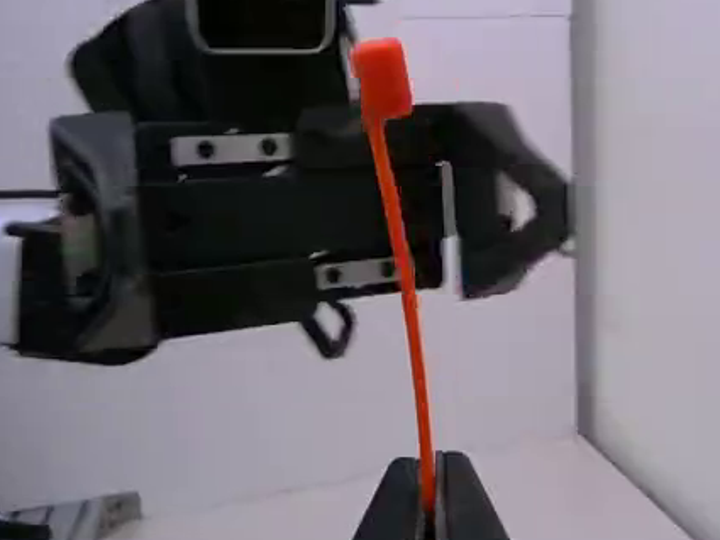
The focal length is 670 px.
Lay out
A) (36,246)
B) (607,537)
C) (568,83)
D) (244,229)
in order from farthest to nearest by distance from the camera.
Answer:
(568,83) → (607,537) → (36,246) → (244,229)

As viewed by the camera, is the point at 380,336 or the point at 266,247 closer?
the point at 266,247

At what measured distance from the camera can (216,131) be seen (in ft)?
0.729

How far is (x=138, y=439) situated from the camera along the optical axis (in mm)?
868

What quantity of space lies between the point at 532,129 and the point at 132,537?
2.370 feet

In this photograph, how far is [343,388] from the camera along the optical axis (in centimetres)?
90.2

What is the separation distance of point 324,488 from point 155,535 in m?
0.215

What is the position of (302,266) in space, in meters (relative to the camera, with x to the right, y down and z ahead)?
(-0.018, -0.001, 0.219)

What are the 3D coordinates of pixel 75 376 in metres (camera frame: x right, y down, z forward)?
(-0.339, 0.127, 0.839)

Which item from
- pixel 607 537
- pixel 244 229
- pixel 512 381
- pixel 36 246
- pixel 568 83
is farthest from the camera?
pixel 512 381

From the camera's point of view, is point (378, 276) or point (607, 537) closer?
point (378, 276)

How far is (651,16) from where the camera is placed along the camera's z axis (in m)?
0.728

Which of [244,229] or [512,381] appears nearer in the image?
[244,229]

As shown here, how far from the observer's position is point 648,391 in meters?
0.823

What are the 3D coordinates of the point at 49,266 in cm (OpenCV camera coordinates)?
(-12.7, -0.2, 28.8)

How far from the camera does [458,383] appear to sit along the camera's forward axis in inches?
36.63

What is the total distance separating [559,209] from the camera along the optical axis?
167mm

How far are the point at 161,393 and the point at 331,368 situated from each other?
0.212 metres

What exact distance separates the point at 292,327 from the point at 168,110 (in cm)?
61.2

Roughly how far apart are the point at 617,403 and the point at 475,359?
20.7 cm

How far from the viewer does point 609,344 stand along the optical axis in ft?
2.967

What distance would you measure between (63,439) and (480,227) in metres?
0.783

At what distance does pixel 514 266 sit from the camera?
19.4 centimetres
